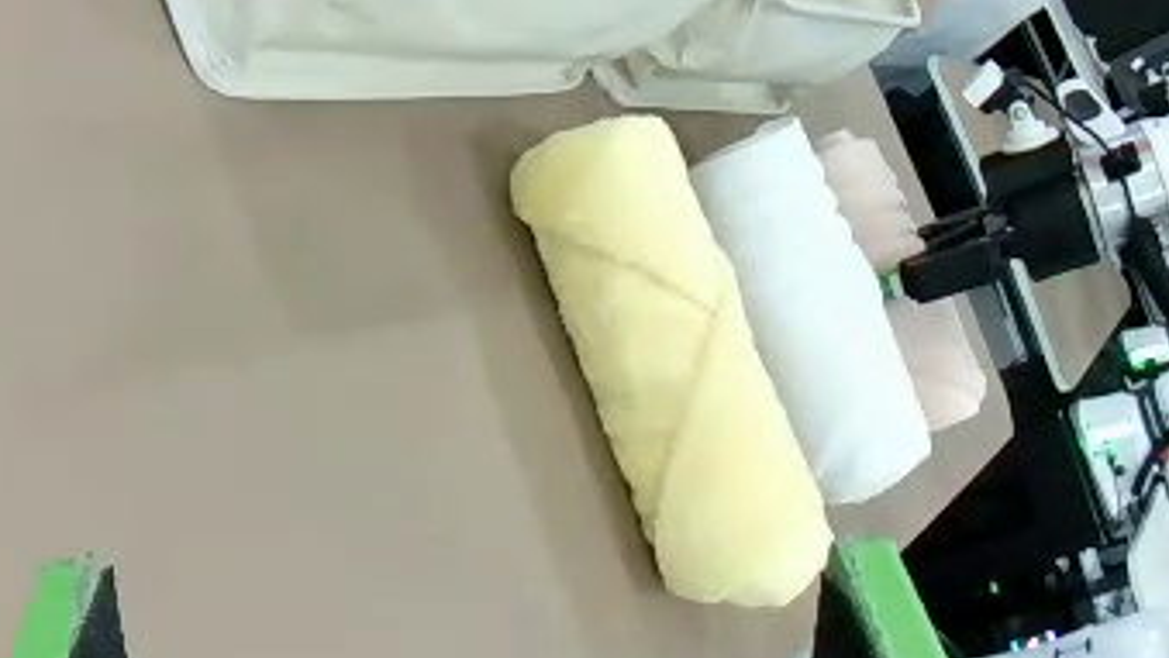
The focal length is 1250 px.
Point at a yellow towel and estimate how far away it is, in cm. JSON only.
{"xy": [725, 501], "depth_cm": 50.8}
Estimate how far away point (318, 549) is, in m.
0.402
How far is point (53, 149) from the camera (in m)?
0.385
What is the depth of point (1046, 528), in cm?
186.6
